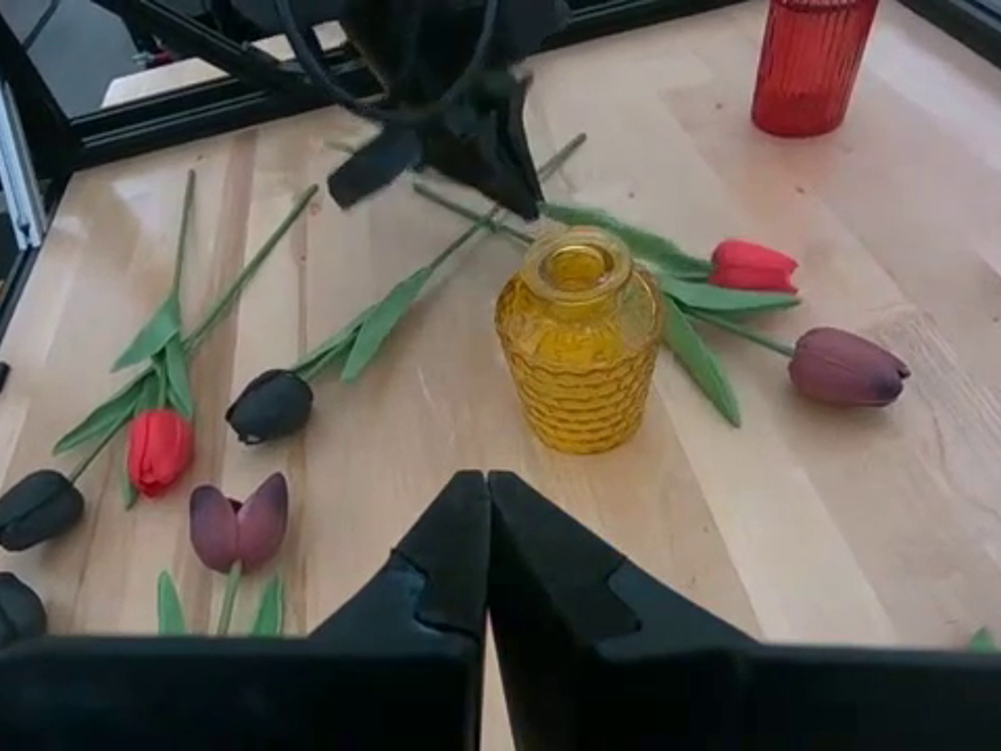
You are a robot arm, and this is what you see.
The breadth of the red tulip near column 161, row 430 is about 1.2 in.
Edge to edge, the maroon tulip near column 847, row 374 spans 1.3 in.
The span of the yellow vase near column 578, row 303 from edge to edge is 2.7 in.
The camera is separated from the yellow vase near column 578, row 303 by 10.3 in.
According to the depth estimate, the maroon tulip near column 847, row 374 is 11.9 in from the camera.
